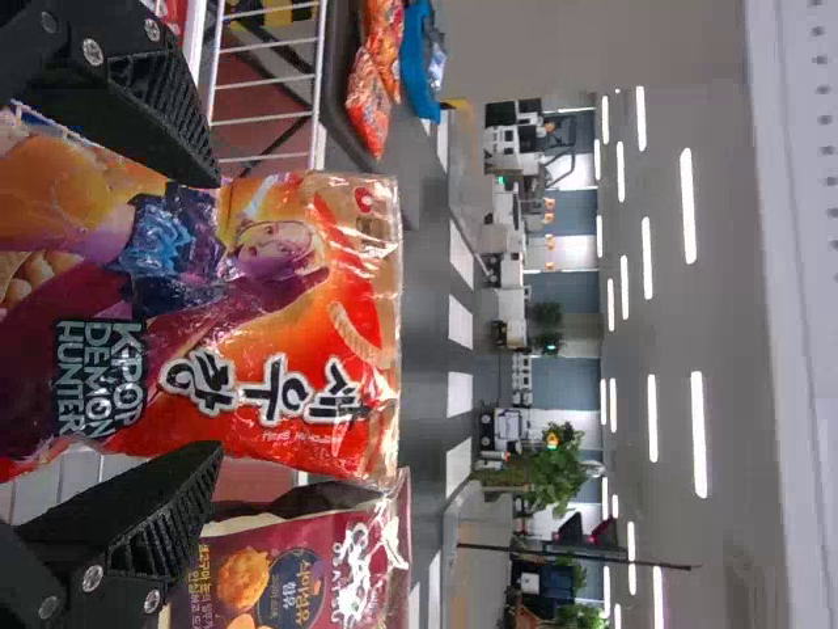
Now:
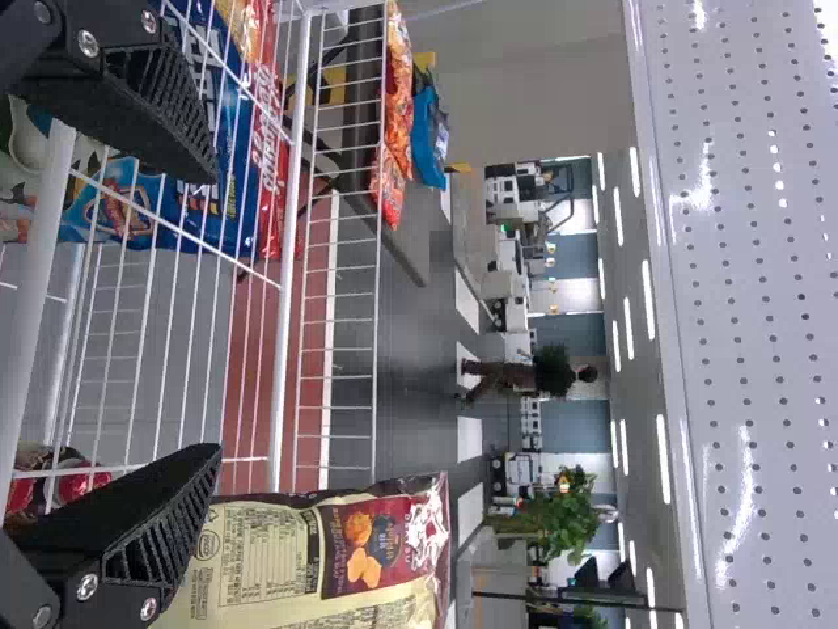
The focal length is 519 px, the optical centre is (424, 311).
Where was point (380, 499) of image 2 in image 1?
[291, 522]
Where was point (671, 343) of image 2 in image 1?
[781, 279]
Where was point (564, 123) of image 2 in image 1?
[575, 53]
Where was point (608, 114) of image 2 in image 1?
[624, 43]
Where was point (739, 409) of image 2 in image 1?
out of view
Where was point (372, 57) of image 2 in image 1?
out of view
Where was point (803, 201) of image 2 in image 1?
out of view
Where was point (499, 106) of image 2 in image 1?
[503, 30]
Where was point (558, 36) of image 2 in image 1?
out of view
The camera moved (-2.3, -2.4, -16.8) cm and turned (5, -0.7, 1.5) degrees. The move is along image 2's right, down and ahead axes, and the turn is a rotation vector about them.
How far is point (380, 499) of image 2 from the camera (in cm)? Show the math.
Match in image 1: (291, 522)
Lens distortion: small
Without the rotation = (291, 522) rotated by (-5, 0.7, -1.5) degrees = (299, 580)
Disparity in x = 299 - 380 = -81 px
Pixels from centre = 299 - 424 = -125 px
Depth = (focal length * move right - pixels from centre * move ahead) / disparity = (519 * (-2.3) - (-125) * (-16.8)) / (-81) = (-1193.7 - 2100) / (-81) = -3293.7 / (-81) = 40.7 cm
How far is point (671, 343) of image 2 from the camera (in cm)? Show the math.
Match in image 1: (781, 279)
Lens distortion: small
Without the rotation = (781, 279) rotated by (-5, 0.7, -1.5) degrees = (789, 315)
Disparity in x = 789 - 671 = 118 px
Pixels from centre = 789 - 424 = 365 px
Depth = (focal length * move right - pixels from centre * move ahead) / disparity = (519 * (-2.3) - 365 * (-16.8)) / 118 = (-1193.7 - (-6132)) / 118 = 4938.3 / 118 = 41.9 cm
